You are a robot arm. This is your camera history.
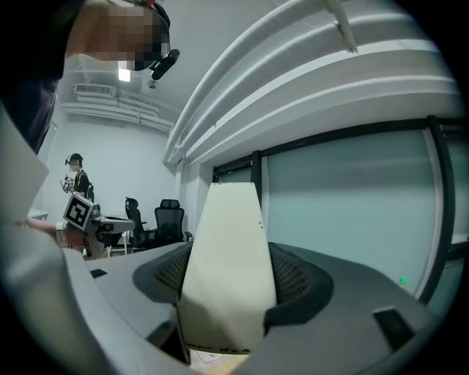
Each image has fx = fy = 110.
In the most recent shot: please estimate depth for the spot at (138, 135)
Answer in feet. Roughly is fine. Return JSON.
{"answer_ft": 6}

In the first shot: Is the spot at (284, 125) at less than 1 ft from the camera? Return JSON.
{"answer": false}

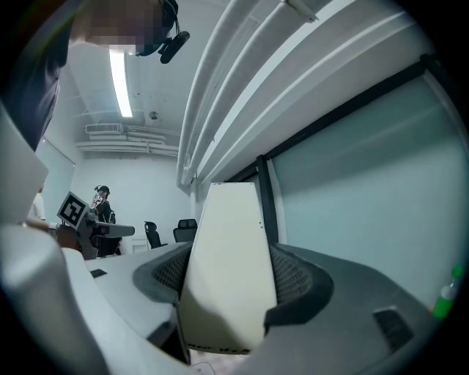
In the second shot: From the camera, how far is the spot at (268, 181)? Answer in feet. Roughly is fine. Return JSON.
{"answer_ft": 4}

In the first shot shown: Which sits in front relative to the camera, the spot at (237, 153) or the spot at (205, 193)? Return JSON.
{"answer": "spot at (237, 153)"}

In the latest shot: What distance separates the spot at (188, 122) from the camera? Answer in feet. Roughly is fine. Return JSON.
{"answer_ft": 3}

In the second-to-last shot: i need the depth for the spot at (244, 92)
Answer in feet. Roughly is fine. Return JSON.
{"answer_ft": 2}

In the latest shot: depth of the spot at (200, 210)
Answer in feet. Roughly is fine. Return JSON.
{"answer_ft": 8}

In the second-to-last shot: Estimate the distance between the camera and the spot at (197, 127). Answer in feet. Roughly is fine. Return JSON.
{"answer_ft": 4}

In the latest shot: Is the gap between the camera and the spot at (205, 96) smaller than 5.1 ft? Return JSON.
{"answer": true}

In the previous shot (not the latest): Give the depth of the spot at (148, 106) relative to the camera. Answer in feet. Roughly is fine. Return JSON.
{"answer_ft": 5}

